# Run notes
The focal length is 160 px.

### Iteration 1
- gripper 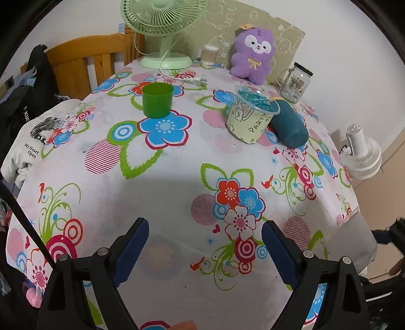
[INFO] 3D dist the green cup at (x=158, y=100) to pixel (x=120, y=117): 7.6 cm

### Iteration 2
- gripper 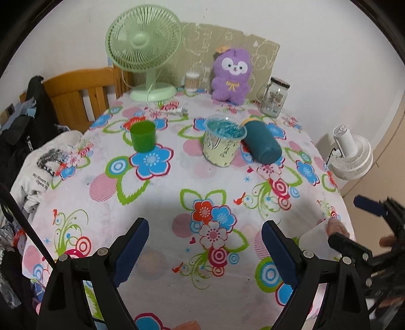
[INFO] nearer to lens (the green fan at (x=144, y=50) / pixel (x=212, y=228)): pixel (x=212, y=228)
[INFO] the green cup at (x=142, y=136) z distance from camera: 26.3 cm
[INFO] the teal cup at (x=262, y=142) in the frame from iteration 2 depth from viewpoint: 30.0 cm
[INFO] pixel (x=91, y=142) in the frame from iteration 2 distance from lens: 29.5 cm
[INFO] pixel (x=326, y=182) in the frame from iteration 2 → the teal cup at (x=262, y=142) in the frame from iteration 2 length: 23.8 cm
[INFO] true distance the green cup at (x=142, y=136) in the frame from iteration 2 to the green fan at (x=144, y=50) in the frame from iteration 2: 26.2 cm
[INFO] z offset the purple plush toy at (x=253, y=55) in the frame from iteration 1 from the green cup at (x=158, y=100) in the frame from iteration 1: 14.9 cm
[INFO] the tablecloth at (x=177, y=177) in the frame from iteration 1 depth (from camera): 18.9 cm
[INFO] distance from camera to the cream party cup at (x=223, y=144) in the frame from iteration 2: 25.6 cm
